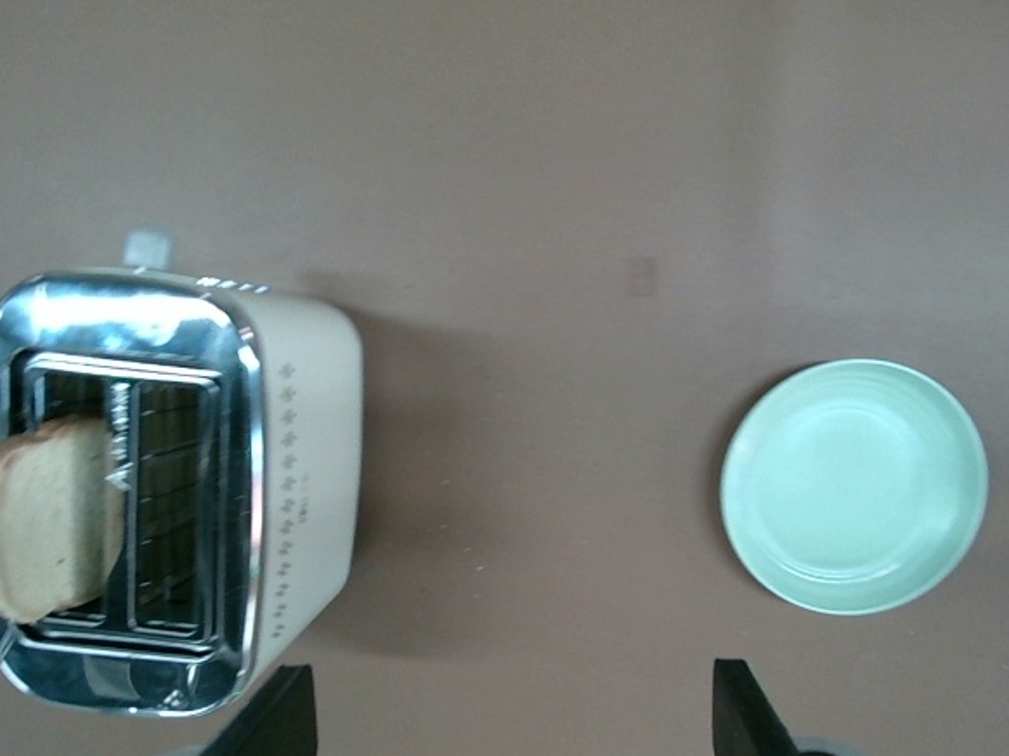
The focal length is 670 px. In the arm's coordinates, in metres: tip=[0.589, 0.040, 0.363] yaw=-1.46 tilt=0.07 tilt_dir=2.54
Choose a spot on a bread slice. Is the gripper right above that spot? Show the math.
Bread slice: pixel (59, 510)
Spot straight below the gripper: (567, 437)
Error right in the picture ≈ -0.262 m
Error up in the picture ≈ -0.005 m
Picture right, in the arm's axes = (cos(yaw), sin(yaw)) = (cos(-1.46), sin(-1.46)) = (0.111, -0.994)
Picture up, in the arm's axes = (-sin(yaw), cos(yaw)) = (0.994, 0.111)
Move = error right × picture right + error up × picture up = -0.262 × (0.111, -0.994) + (-0.005) × (0.994, 0.111) = (-0.034, 0.260) m
Target = tip + move = (0.589, 0.040) + (-0.034, 0.260) = (0.555, 0.300) m
Distance to move = √((-0.034)² + 0.260²) = 0.262 m
Lined up (within 0.02 m)? 0.262 ≥ 0.02, so no
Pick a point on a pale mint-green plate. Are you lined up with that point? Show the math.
Pale mint-green plate: pixel (853, 481)
Spot straight below the gripper: (567, 437)
Error right in the picture ≈ 0.222 m
Error up in the picture ≈ -0.037 m
Picture right, in the arm's axes = (cos(yaw), sin(yaw)) = (cos(-1.46), sin(-1.46)) = (0.111, -0.994)
Picture up, in the arm's axes = (-sin(yaw), cos(yaw)) = (0.994, 0.111)
Move = error right × picture right + error up × picture up = 0.222 × (0.111, -0.994) + (-0.037) × (0.994, 0.111) = (-0.012, -0.225) m
Target = tip + move = (0.589, 0.040) + (-0.012, -0.225) = (0.577, -0.185) m
Distance to move = √((-0.012)² + (-0.225)²) = 0.225 m
Lined up (within 0.02 m)? 0.225 ≥ 0.02, so no
